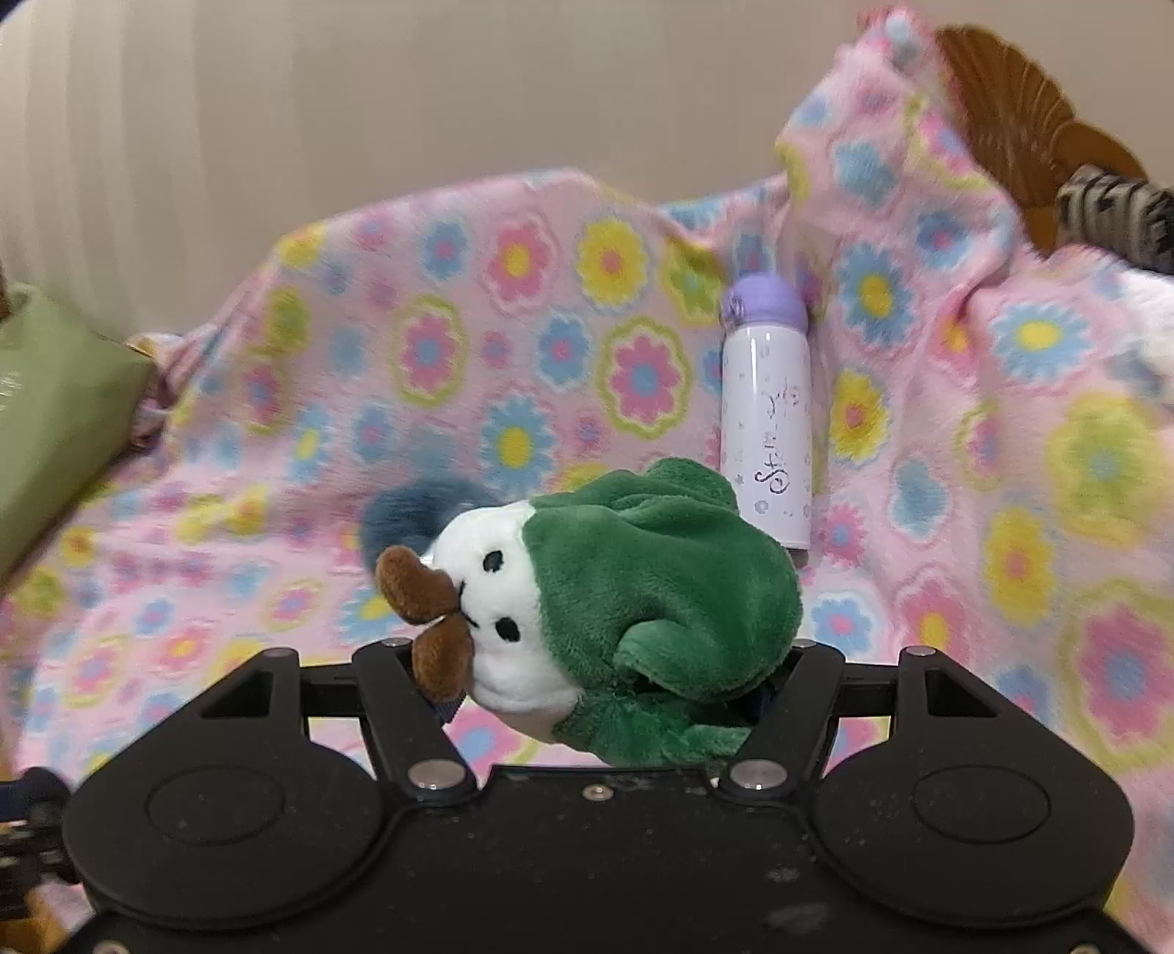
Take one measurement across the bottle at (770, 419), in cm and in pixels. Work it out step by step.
Actual size ≈ 5.9 cm
Opposite edges: (721, 419), (810, 419)
Size in the image = 810 − 721 = 89 px
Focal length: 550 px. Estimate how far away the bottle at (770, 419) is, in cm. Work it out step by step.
Depth = focal length × actual size ÷ size in the image = 550 × 5.9 ÷ 89 = 36.5 cm
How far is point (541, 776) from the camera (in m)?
0.06
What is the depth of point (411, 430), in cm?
40.6
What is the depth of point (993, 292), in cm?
25.0
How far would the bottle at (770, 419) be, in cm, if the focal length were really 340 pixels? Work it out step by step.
Depth = focal length × actual size ÷ size in the image = 340 × 5.9 ÷ 89 = 22.5 cm
